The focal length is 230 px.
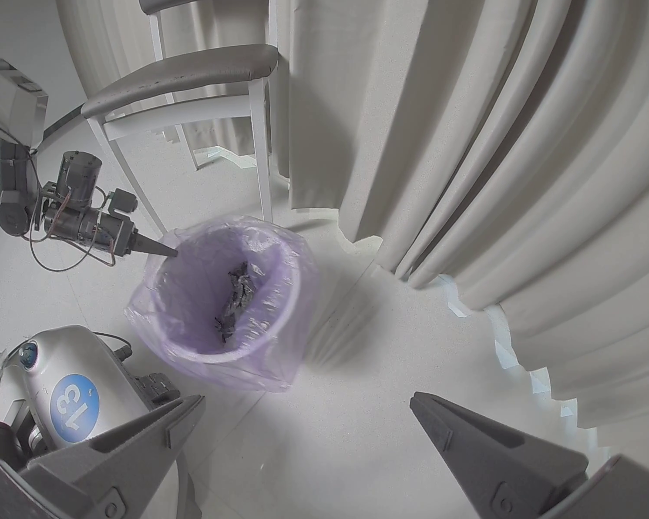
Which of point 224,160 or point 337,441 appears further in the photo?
point 224,160

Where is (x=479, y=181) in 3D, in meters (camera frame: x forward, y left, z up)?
(0.335, -0.262, 0.136)

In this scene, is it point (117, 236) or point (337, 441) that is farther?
point (337, 441)

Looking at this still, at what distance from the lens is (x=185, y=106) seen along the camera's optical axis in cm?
31.6

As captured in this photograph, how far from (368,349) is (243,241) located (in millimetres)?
369

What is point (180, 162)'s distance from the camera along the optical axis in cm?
83.7

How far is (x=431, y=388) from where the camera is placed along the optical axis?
467mm

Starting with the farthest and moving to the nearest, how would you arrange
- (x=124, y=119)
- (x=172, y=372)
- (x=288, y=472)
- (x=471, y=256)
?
(x=471, y=256)
(x=172, y=372)
(x=288, y=472)
(x=124, y=119)

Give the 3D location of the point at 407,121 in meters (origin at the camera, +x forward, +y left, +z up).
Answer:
(0.359, -0.147, 0.243)

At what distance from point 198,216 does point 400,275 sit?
2.078 ft

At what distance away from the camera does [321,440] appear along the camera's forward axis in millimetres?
379

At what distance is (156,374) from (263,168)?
47.5cm

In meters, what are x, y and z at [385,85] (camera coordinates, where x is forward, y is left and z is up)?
(0.331, -0.107, 0.295)

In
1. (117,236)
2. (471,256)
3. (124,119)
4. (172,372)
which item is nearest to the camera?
(117,236)

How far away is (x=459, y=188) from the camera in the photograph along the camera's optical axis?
338mm

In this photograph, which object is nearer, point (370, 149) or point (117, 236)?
point (117, 236)

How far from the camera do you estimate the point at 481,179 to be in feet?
1.086

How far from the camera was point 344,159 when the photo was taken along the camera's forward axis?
55.2 centimetres

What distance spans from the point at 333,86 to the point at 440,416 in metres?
0.533

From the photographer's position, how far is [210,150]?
0.871 meters

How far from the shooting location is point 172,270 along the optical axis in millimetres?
303

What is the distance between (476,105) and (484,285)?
0.398 meters

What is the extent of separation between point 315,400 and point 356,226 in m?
0.423
